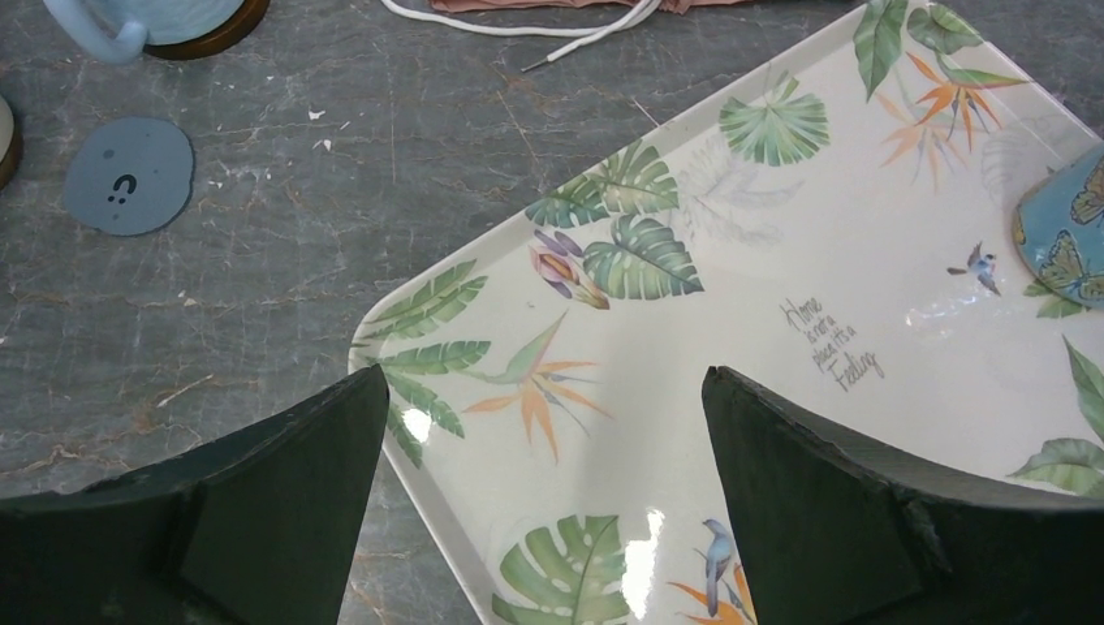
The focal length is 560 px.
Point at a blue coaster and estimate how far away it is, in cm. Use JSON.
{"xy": [128, 179], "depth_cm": 35.6}
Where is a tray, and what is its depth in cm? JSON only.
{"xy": [749, 248], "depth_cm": 33.0}
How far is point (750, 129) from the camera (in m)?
0.355
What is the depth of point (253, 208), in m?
0.351
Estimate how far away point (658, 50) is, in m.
0.381
